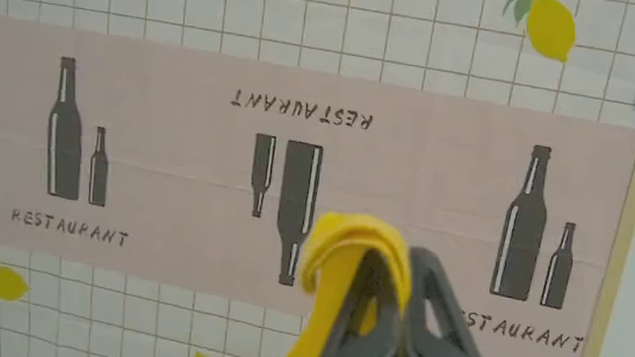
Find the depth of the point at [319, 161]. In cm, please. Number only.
68.8
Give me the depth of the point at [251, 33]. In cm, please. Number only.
69.1
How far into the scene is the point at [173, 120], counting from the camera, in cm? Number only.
73.4
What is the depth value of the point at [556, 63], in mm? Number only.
596
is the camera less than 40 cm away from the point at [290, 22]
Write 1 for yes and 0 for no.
0
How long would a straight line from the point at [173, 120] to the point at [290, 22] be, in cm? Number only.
19.1
